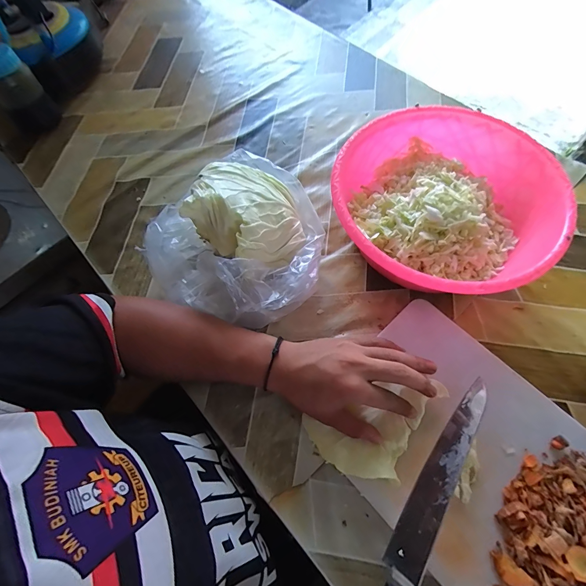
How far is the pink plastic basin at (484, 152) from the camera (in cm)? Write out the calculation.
Opposite edges: (332, 203), (577, 203)
Physical size: about 28.9 cm
Size in pixels = 577 - 332 = 245 px
Focal length: about 320 px
Depth = focal length * physical size / size in pixels = 320 * 28.9 / 245 = 37.7 cm
